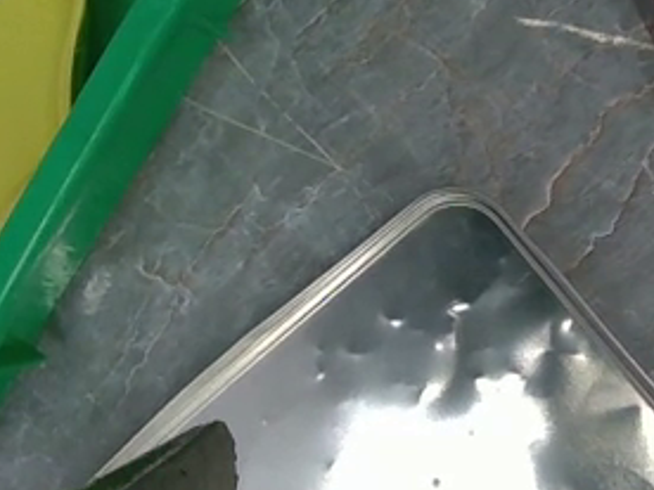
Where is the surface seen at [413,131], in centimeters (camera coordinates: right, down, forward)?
(2.9, -3.7, 30.9)

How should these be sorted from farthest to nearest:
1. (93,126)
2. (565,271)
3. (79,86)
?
(79,86) > (565,271) > (93,126)

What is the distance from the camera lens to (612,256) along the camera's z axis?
29.2cm

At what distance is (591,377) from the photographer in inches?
11.49

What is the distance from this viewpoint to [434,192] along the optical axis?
0.998 feet

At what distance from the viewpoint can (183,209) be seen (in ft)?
1.080

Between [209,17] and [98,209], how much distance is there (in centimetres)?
7.0

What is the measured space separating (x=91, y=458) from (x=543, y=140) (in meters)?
0.191

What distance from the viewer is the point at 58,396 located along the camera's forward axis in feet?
1.122

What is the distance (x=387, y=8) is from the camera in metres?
0.310

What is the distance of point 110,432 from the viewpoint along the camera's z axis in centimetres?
33.7

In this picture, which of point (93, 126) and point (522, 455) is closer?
point (93, 126)

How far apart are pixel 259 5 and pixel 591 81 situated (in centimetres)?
11.2

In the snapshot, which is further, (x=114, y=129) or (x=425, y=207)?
(x=425, y=207)

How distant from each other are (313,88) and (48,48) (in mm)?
86

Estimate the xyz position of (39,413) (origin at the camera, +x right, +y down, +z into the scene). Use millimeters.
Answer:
(-99, 59, 344)

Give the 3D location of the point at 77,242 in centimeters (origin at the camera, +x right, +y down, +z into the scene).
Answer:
(-7.7, 0.0, 31.5)

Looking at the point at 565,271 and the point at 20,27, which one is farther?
the point at 20,27

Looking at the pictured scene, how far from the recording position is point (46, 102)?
0.327 meters

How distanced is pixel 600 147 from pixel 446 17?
0.065 m

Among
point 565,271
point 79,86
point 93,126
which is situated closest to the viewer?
point 93,126

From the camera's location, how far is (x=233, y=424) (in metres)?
0.323

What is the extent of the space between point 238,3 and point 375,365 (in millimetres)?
126
